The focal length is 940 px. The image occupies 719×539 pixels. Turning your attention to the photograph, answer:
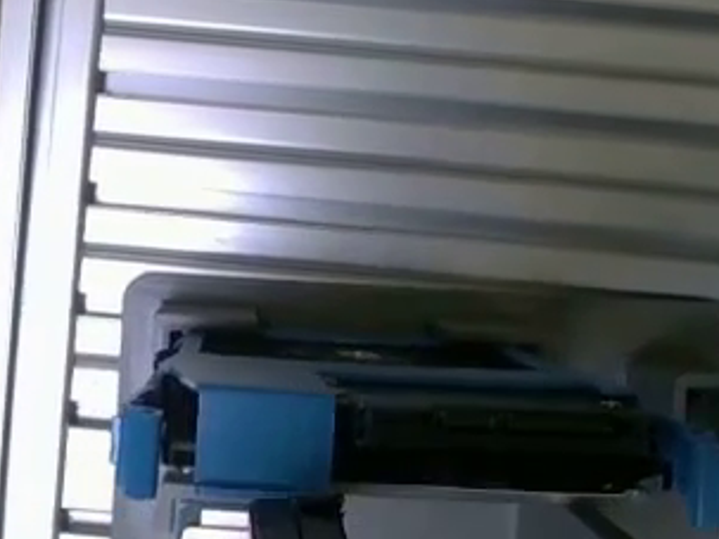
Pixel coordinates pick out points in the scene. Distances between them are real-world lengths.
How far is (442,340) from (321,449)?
5.88 inches

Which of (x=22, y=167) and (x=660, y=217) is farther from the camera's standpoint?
(x=660, y=217)

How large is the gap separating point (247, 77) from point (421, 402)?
180 mm

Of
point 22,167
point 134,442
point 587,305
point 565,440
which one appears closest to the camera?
point 134,442

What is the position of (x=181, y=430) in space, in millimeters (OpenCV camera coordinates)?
(-35, 32, 182)

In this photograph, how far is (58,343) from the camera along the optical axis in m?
0.33

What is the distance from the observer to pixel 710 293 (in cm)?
36.2

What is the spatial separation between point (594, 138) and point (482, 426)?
0.19 metres

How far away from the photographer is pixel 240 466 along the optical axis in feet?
0.59

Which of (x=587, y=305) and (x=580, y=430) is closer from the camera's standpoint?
(x=580, y=430)

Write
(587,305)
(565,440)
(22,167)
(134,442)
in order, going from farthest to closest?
(587,305), (22,167), (565,440), (134,442)

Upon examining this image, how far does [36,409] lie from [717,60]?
27.7 centimetres

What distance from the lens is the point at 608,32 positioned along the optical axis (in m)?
0.35

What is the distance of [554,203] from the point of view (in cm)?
35.3

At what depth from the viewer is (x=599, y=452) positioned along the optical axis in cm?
19.4

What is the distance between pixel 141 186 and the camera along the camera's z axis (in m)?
0.33

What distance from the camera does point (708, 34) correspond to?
0.36m

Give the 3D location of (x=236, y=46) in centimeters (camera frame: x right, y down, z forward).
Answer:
(-4.5, -8.1, 33.6)

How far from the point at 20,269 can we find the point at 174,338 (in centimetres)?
6.7

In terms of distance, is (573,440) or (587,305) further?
(587,305)

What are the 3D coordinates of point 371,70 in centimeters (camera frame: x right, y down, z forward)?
(0.4, -7.2, 34.2)

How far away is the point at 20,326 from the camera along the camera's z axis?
0.33 meters

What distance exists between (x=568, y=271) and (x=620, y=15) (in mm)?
94
